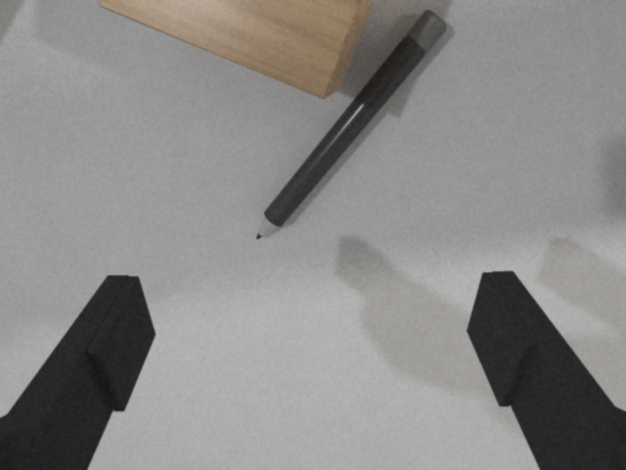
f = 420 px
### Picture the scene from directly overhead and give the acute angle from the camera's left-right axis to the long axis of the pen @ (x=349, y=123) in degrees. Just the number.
52

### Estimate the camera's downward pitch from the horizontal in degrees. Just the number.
65

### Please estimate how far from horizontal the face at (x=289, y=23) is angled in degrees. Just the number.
0

